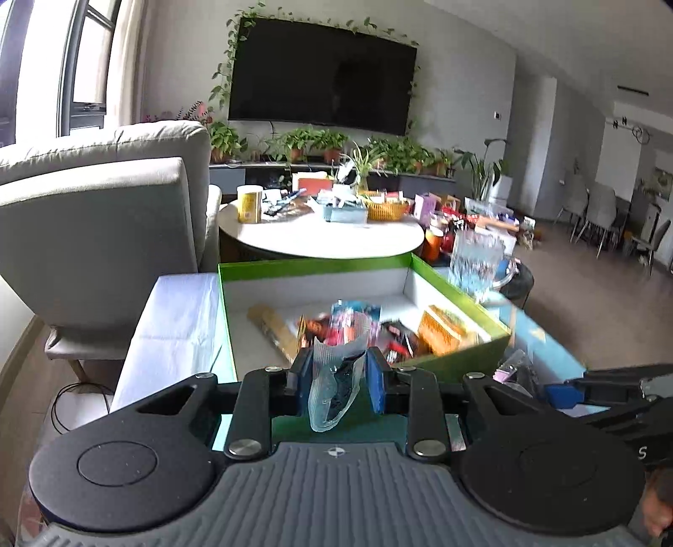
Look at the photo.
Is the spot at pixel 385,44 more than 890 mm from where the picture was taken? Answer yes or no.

Yes

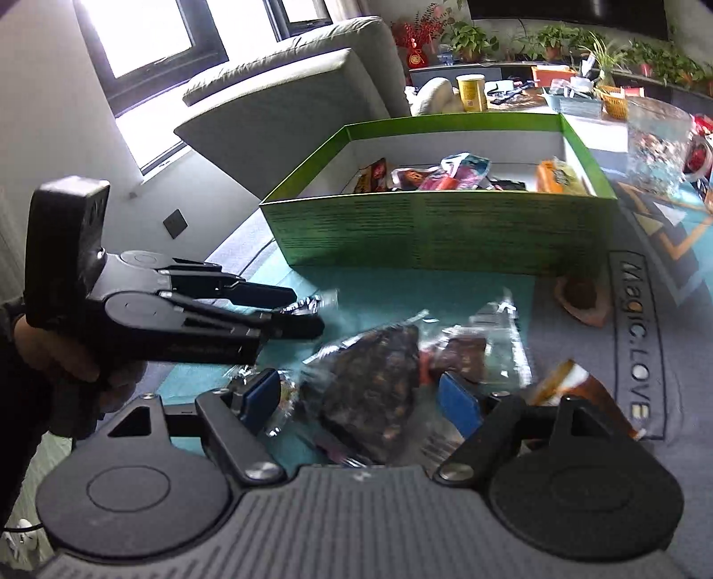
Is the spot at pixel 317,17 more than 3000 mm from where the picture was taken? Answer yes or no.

No

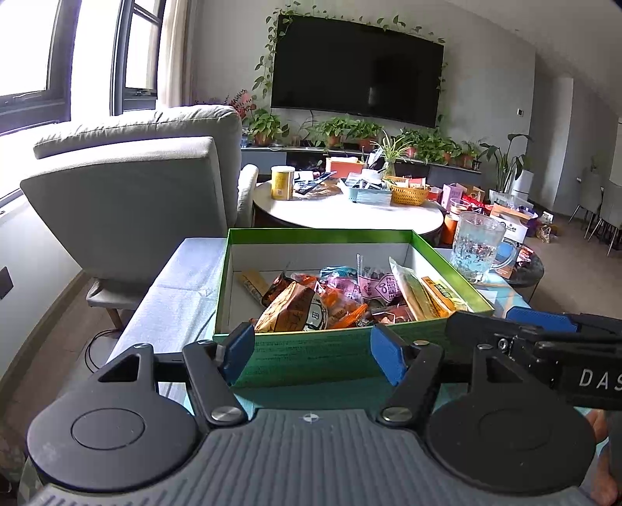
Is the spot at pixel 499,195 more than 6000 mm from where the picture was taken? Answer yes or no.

No

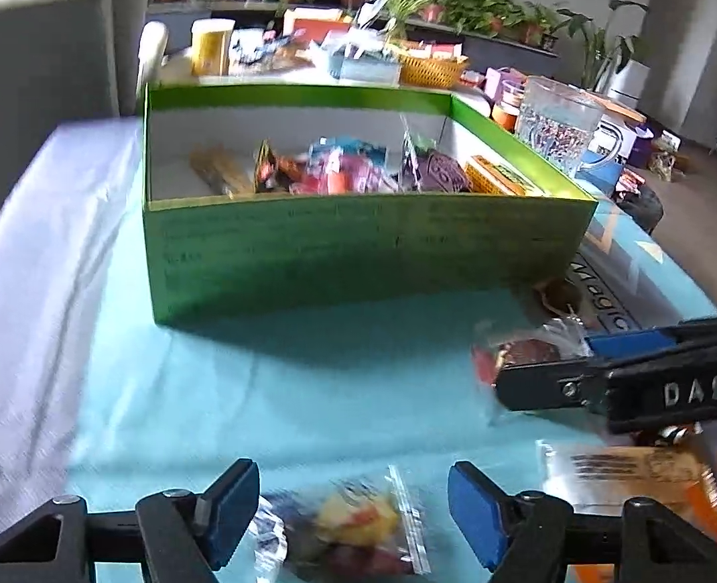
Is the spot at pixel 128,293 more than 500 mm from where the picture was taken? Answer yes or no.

No

